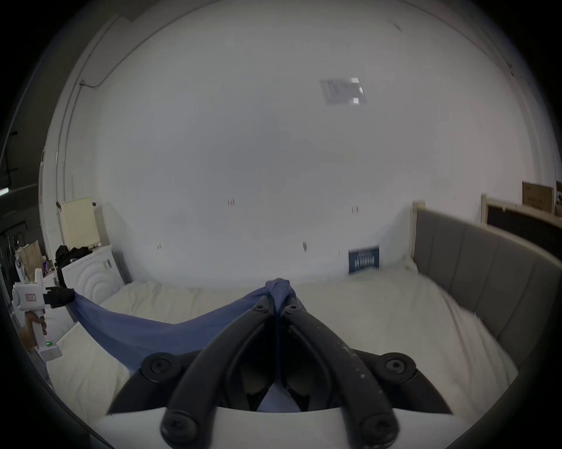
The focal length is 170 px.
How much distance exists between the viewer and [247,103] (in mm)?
706

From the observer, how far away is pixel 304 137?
0.719 metres

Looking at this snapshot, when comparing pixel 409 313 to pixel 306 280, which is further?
pixel 306 280

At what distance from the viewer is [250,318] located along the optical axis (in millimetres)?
77

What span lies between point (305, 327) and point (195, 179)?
952mm

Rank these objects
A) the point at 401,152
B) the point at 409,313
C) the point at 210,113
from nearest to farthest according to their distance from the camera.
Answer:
1. the point at 409,313
2. the point at 401,152
3. the point at 210,113

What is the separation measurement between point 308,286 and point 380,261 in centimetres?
42.0

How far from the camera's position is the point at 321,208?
0.783m

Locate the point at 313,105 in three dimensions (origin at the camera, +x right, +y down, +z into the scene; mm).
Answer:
(160, -594, 675)

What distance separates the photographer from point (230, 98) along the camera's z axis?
0.706m

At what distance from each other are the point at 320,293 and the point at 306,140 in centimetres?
71.1

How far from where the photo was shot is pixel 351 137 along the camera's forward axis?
0.689 meters

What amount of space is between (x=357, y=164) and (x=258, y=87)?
25.95 inches

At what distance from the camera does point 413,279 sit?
0.566 metres

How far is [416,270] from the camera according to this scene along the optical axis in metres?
0.614

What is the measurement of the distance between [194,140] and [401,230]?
1.246 metres

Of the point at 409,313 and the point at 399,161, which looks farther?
the point at 399,161

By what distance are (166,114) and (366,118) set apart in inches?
47.33

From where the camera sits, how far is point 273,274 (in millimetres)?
885

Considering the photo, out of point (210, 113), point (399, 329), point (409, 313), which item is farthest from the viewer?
point (210, 113)

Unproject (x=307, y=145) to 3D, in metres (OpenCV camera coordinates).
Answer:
(0.125, -0.380, 0.726)

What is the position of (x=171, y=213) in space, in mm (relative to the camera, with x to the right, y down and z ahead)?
(-685, -74, 894)

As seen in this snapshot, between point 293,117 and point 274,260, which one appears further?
point 274,260
